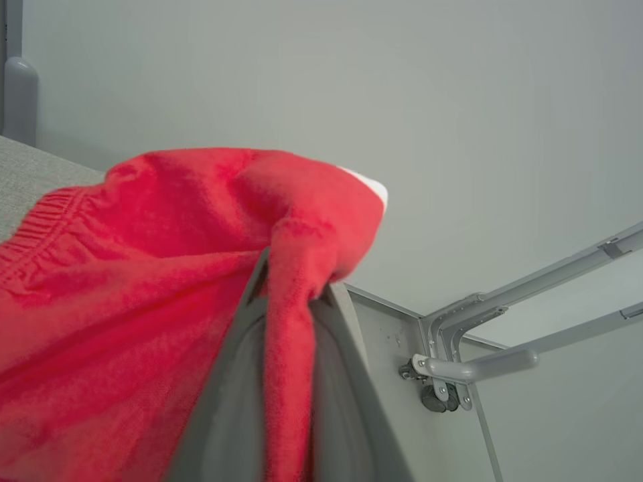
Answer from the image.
I'm wondering how far the surface at (x=632, y=72) is from the surface at (x=508, y=39). -> Approx. 20.2 cm
Find the distance between the surface at (x=632, y=72) and the camera. -> Approx. 46.7 cm
Is the surface at (x=414, y=164) more distant from the camera than 25 cm? Yes or no? -> Yes
Need depth of the surface at (x=72, y=122) from the camera. -> Approx. 44.5 cm
Give me the depth of the surface at (x=464, y=21). -> Approx. 40.2 cm
So how far is the surface at (x=72, y=122) from the surface at (x=414, y=164)? -> Approx. 54.2 cm
